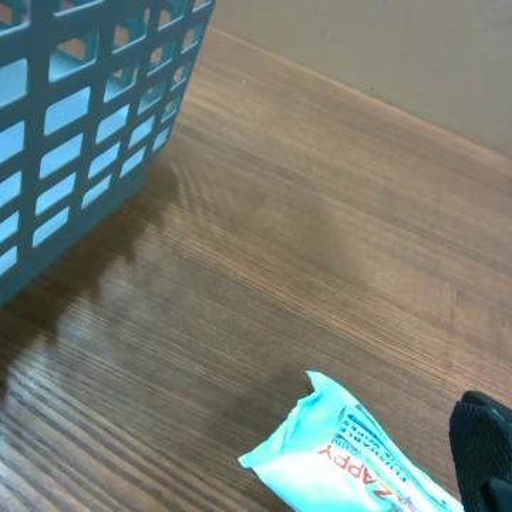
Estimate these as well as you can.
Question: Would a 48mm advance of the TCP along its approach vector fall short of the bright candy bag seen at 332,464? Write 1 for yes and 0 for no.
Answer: 1

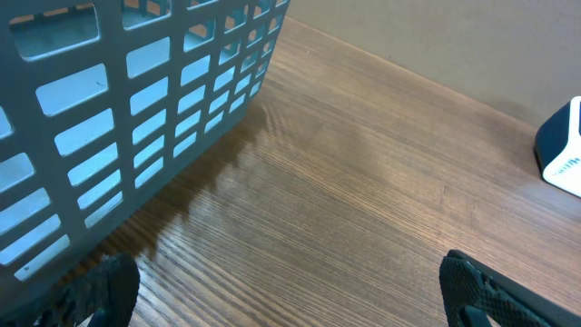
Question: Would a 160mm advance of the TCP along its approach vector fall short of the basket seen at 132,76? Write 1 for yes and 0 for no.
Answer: 0

